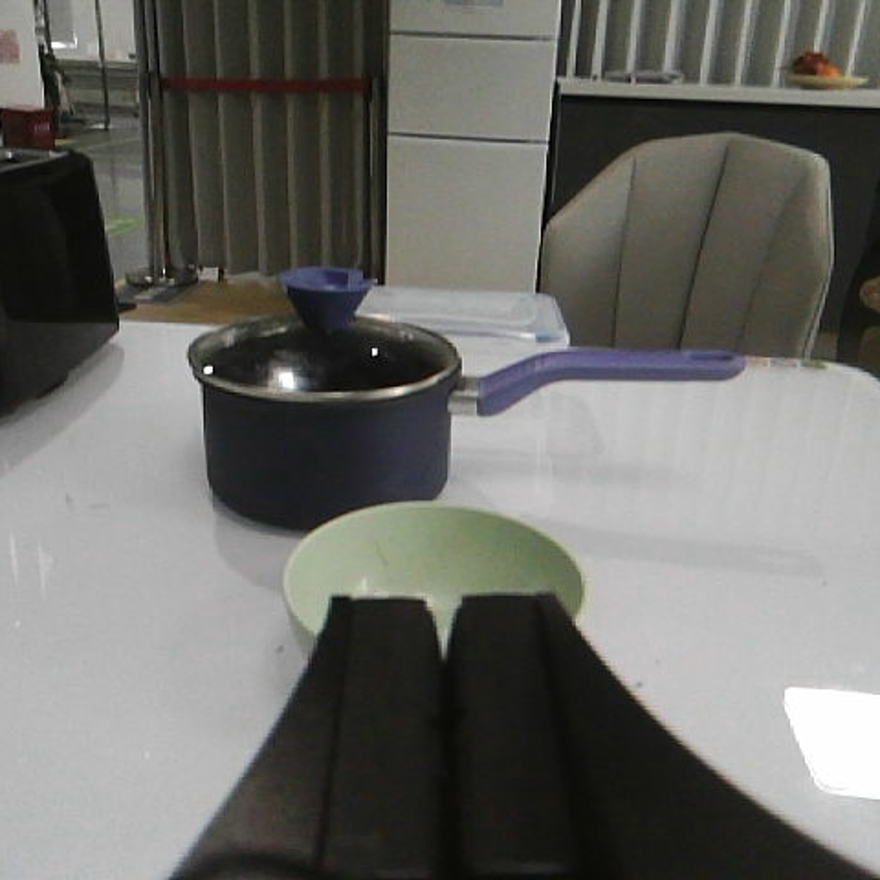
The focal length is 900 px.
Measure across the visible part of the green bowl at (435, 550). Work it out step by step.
Actual span ~ 13.4 cm
Opposite edges: (287, 567), (581, 579)
Span in the image = sqrt((581 - 287)**2 + (579 - 567)**2) = 294 px
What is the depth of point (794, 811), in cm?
36.0
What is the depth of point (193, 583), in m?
0.491
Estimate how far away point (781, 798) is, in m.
0.366
